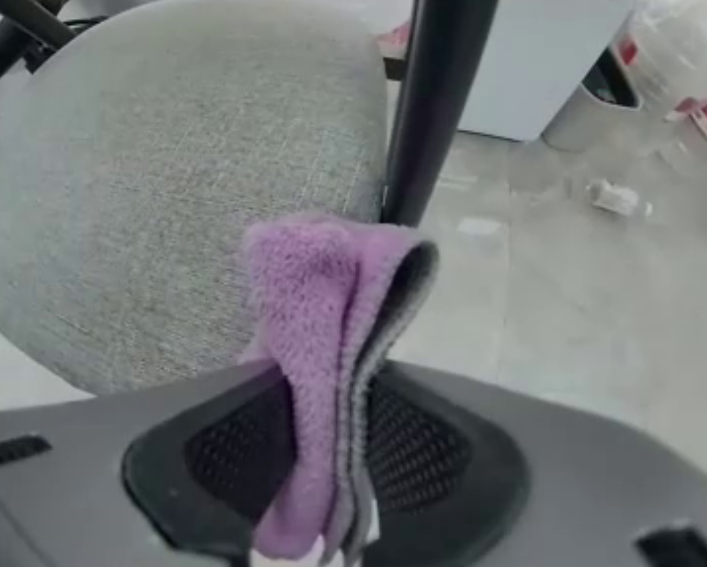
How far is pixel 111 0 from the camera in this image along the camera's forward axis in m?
0.56

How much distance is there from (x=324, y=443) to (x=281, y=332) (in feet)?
0.14

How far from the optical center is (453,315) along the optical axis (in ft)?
1.76

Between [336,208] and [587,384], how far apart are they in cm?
62.4

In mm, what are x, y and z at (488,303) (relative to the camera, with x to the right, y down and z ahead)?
(248, 42, 536)

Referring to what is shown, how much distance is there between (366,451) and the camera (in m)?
0.11

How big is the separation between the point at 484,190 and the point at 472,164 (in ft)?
0.21

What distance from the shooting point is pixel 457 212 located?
56.4 cm

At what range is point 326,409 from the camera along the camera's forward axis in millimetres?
102

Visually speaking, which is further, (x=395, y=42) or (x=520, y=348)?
(x=520, y=348)

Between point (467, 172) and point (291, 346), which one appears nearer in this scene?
point (291, 346)

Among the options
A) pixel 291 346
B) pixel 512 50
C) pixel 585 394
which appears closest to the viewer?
pixel 291 346

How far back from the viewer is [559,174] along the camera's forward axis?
0.56 m

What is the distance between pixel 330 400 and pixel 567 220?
655 mm

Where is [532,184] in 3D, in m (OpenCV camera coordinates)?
(0.386, -0.193, 0.562)

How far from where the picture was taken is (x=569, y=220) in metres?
0.55

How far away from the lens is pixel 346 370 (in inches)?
3.99
